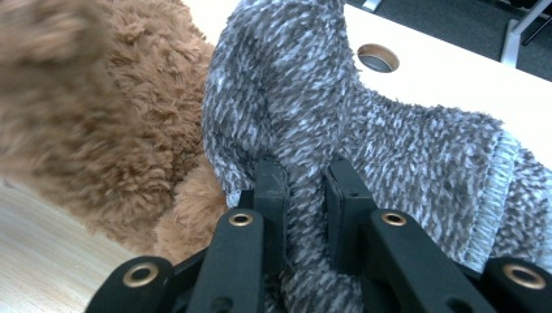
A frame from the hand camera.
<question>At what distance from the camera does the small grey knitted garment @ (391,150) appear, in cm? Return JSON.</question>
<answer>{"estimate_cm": 11.0}</answer>
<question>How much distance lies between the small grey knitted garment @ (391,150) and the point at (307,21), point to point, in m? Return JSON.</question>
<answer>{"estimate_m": 0.057}</answer>
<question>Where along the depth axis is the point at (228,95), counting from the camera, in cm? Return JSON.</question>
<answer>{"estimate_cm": 9.1}</answer>
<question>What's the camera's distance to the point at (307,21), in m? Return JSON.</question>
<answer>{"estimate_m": 0.087}</answer>
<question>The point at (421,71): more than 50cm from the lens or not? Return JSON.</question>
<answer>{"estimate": false}</answer>
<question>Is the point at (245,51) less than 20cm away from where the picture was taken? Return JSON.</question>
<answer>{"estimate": true}</answer>
